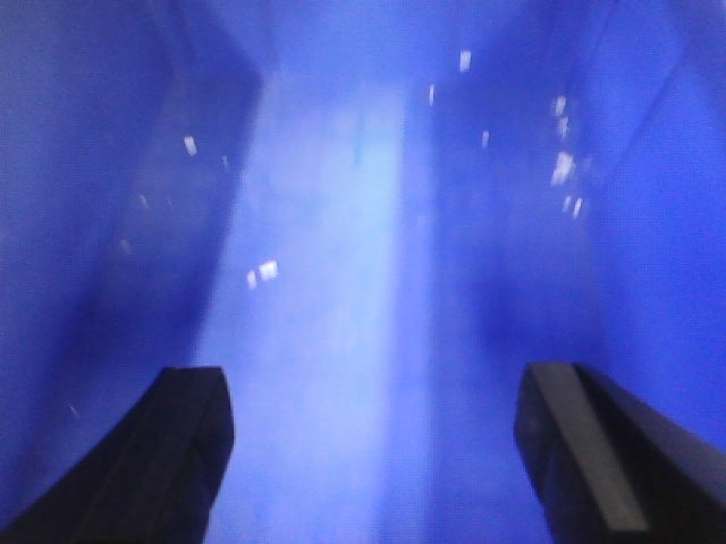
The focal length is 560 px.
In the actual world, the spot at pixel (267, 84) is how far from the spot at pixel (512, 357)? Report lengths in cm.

28.7 centimetres.

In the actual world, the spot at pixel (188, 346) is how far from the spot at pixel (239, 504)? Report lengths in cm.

9.4 centimetres.

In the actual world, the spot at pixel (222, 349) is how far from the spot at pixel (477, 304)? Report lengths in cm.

15.4 centimetres.

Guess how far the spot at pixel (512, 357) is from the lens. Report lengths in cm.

32.5 centimetres.

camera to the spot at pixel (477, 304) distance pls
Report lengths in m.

0.344 metres.

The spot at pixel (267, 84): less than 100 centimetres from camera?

Yes.

